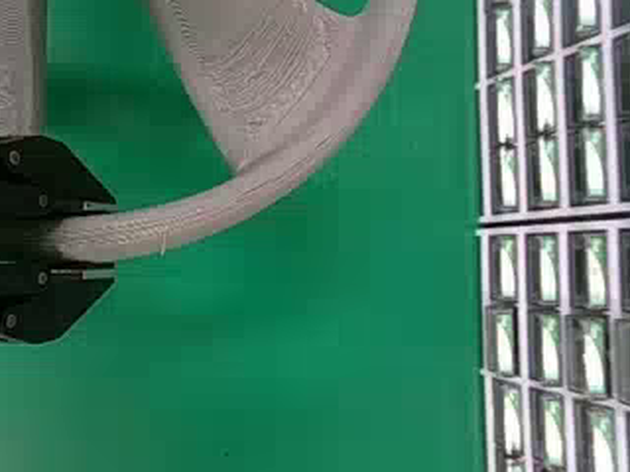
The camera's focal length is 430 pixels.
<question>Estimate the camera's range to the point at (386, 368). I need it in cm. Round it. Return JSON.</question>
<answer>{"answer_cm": 44}</answer>
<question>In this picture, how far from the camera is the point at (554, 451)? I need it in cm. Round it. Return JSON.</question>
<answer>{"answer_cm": 43}</answer>
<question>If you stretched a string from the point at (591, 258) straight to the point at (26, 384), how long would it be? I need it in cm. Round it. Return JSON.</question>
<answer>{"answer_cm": 48}</answer>
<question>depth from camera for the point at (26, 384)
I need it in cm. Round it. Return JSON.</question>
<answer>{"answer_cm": 29}</answer>
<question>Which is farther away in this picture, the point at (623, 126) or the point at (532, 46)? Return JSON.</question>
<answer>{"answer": "point at (532, 46)"}</answer>
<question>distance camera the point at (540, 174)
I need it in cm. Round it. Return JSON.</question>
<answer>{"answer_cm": 46}</answer>
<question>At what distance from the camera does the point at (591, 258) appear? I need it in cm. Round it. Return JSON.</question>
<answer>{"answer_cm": 41}</answer>
